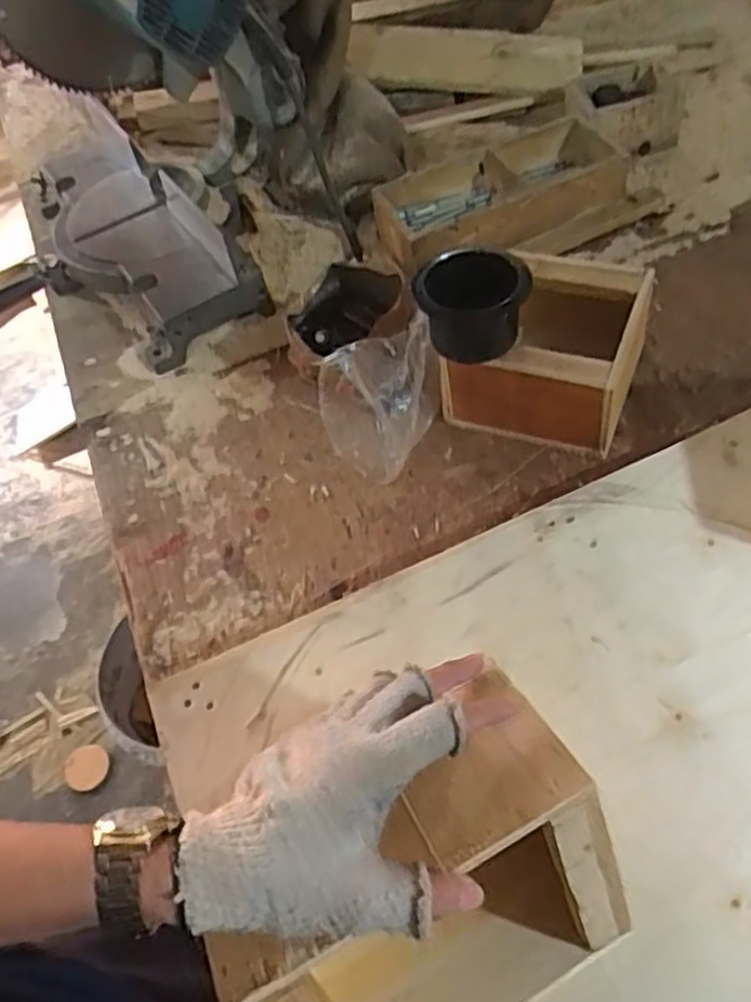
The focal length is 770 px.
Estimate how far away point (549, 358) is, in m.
0.702
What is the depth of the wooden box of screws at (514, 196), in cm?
88.3
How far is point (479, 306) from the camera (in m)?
0.665
